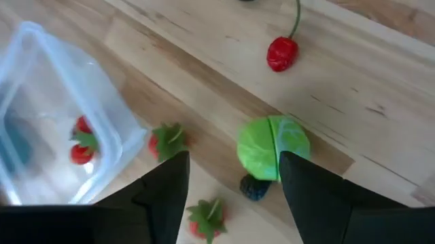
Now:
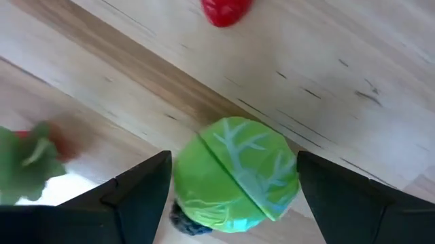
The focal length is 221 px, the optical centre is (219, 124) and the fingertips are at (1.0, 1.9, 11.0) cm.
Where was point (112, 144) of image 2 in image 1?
[211, 139]
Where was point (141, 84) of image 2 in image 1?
[231, 103]
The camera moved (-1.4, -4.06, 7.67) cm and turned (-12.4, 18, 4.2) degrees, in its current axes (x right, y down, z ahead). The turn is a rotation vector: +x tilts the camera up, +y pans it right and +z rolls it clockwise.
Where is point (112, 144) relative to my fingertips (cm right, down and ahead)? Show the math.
In image 1: (211, 139)
Lens distortion: small
With the camera's turn undone = (211, 139) rotated by (12.4, -18, -4.2) degrees = (137, 93)
Parallax in y = 93 - 144 = -51 px
Pixels from centre = 93 - 124 = -31 px
Depth = (focal length × move down - pixels from centre × move ahead) / parallax = (221 × (-4.06) - (-31) × 7.67) / (-51) = (-897.26 - (-237.77)) / (-51) = -659.49 / (-51) = 12.9 cm
Right of the camera = (x - centre x) × depth / focal length = (112 - 219) × 12.9 / 221 = -6.2 cm
Down from the camera = (y - centre y) × depth / focal length = (144 - 124) × 12.9 / 221 = 1.2 cm
Offset = (right, down, depth) - fingertips = (-6.2, 1.2, 12.9) - (1.0, 1.9, 11.0) = (-7.2, -0.7, 1.9) cm
Would the fingertips close on that exact spot? no
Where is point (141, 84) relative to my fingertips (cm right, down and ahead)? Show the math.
In image 1: (231, 103)
Lens distortion: small
With the camera's turn undone = (231, 103) rotated by (12.4, -18, -4.2) degrees = (155, 53)
Parallax in y = 53 - 84 = -31 px
Pixels from centre = 53 - 124 = -71 px
Depth = (focal length × move down - pixels from centre × move ahead) / parallax = (221 × (-4.06) - (-71) × 7.67) / (-31) = (-897.26 - (-544.57)) / (-31) = -352.69 / (-31) = 11.4 cm
Right of the camera = (x - centre x) × depth / focal length = (141 - 219) × 11.4 / 221 = -4.0 cm
Down from the camera = (y - centre y) × depth / focal length = (84 - 124) × 11.4 / 221 = -2.1 cm
Offset = (right, down, depth) - fingertips = (-4.0, -2.1, 11.4) - (1.0, 1.9, 11.0) = (-5.0, -4.0, 0.4) cm
Would the fingertips close on that exact spot? no
